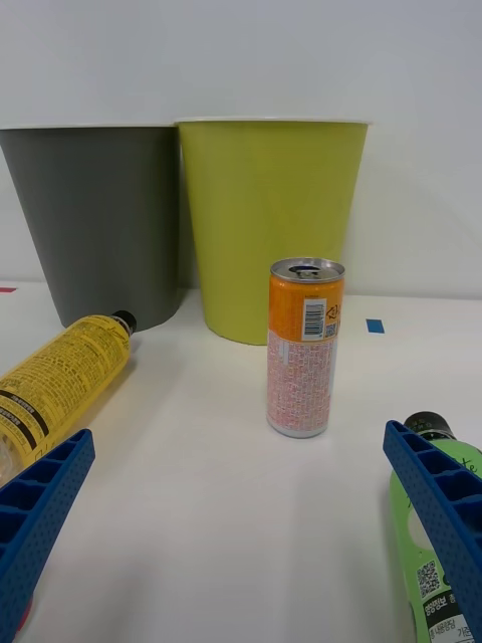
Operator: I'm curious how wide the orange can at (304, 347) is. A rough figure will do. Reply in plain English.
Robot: To grasp the orange can at (304, 347), the gripper must open about 5 centimeters.
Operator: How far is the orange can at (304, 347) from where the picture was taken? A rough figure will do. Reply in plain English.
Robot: The z-distance from the camera to the orange can at (304, 347) is 27 centimeters.
